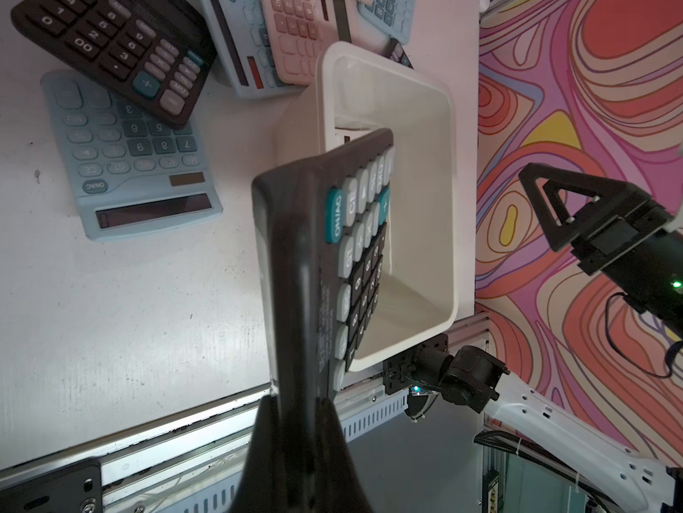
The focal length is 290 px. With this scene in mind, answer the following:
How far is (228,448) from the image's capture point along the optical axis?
0.349 metres

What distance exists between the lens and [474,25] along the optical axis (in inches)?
27.03

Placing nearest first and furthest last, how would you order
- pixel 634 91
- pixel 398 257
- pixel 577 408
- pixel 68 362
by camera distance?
pixel 68 362 < pixel 398 257 < pixel 634 91 < pixel 577 408

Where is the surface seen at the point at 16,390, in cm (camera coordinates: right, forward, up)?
(-28.0, 22.5, -10.8)

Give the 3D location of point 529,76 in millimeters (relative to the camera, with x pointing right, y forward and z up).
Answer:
(430, 695, 389)

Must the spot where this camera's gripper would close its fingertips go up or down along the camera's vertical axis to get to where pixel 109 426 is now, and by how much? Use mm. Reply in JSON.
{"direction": "down", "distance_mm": 110}

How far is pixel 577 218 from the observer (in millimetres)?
273

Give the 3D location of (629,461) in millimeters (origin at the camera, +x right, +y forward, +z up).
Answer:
(362, 400, -244)

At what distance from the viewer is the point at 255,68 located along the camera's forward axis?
1.064 feet

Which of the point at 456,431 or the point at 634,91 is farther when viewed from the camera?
the point at 456,431

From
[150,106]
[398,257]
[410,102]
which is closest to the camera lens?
[150,106]

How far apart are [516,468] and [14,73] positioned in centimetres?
121.4

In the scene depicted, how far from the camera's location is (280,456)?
0.073 metres

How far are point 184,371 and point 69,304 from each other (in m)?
0.128

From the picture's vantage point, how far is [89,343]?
256mm

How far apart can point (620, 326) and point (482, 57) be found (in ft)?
2.150

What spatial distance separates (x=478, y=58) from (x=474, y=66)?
0.029 metres

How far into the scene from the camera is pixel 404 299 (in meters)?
0.443

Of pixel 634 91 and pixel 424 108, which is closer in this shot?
pixel 424 108

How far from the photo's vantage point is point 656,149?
556 mm

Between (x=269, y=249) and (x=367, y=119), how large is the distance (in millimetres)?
398

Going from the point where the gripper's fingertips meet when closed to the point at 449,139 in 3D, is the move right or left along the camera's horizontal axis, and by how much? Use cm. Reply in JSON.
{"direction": "right", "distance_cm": 14.6}

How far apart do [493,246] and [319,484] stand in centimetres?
81.0

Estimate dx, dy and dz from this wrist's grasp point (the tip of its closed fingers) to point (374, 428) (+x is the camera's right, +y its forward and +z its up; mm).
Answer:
(64, 426, -236)

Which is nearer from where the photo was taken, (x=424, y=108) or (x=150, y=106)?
(x=150, y=106)

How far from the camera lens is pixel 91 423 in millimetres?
260

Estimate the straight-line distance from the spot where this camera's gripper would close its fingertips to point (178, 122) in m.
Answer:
0.255
